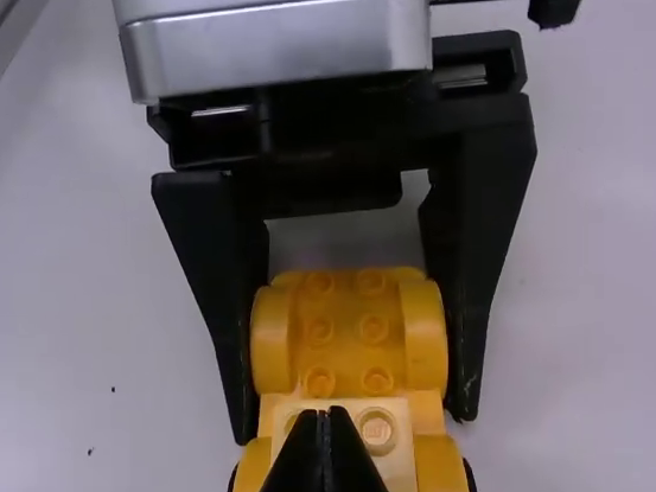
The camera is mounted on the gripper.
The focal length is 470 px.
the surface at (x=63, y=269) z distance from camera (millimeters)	187
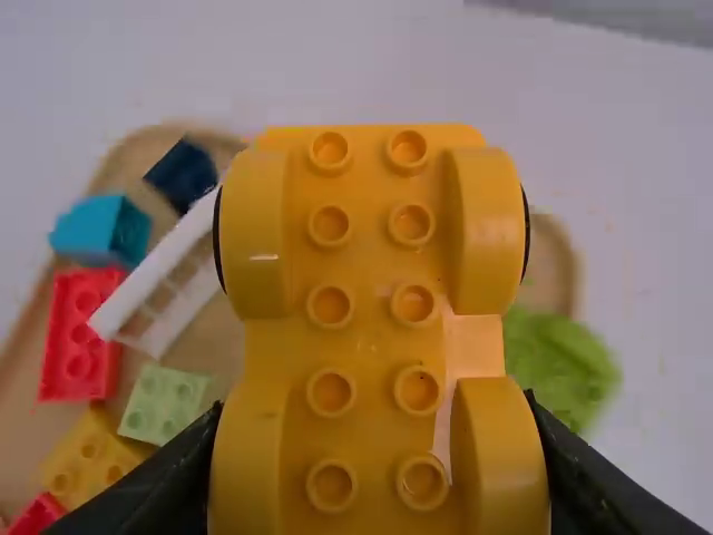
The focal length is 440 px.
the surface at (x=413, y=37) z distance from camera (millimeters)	277
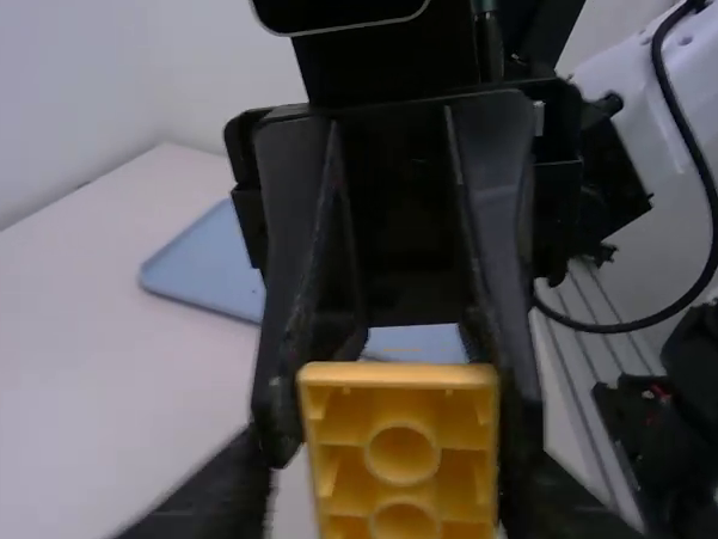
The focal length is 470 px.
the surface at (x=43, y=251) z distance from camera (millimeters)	528
